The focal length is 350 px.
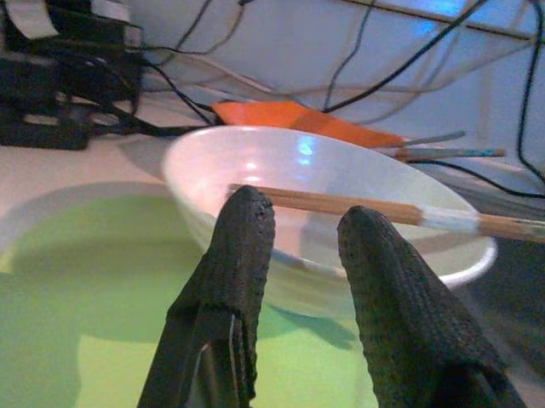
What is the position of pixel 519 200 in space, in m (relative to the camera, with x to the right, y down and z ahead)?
(0.352, -0.013, 0.496)

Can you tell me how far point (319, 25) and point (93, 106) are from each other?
0.32 metres

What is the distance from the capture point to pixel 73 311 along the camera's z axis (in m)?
0.17

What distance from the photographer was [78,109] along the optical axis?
1.182 ft

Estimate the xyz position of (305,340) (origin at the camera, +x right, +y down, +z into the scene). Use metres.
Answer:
(0.016, 0.071, 0.185)

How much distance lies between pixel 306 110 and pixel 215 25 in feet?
0.71

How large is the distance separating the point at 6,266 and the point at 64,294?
1.50 inches

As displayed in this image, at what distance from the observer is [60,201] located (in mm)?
261

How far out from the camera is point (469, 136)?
19.99 inches

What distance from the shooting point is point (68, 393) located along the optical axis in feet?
0.44

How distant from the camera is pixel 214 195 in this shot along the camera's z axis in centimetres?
20.4

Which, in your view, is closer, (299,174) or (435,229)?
(435,229)

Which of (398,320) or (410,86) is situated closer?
(398,320)

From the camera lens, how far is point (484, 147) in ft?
1.67

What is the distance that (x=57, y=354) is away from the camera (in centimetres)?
14.5

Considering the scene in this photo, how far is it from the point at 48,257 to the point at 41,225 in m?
0.04

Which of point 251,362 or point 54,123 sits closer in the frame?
point 251,362

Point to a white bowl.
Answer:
[318, 240]
